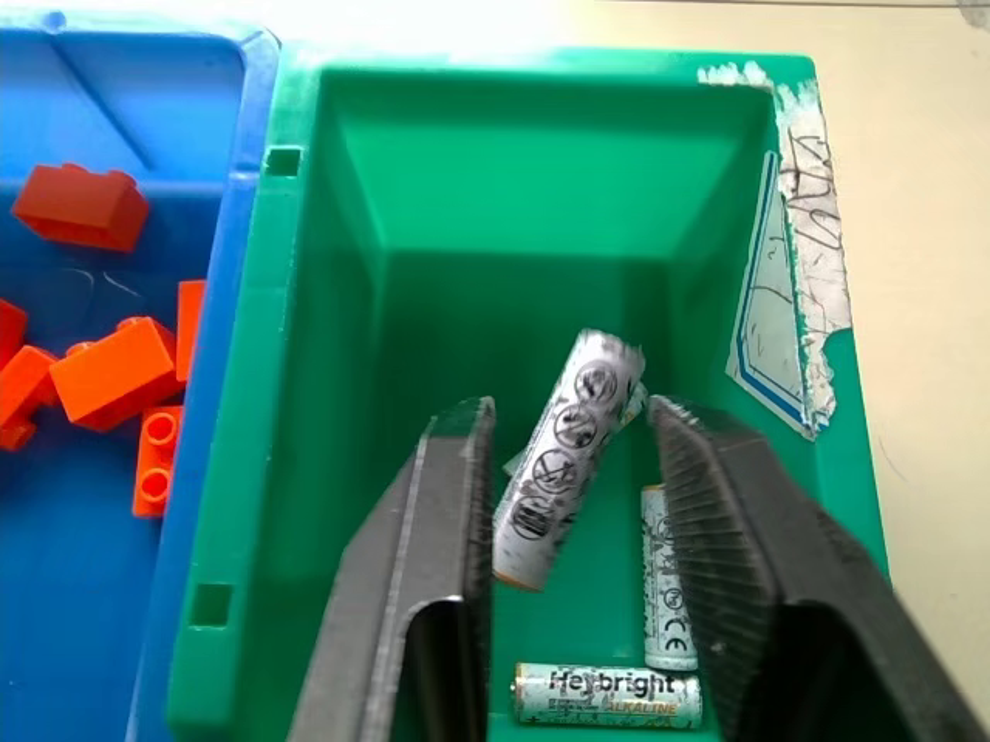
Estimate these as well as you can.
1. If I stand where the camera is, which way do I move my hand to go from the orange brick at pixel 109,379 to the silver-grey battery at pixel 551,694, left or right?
right
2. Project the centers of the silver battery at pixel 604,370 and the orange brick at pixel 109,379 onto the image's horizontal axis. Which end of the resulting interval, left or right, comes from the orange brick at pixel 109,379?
left
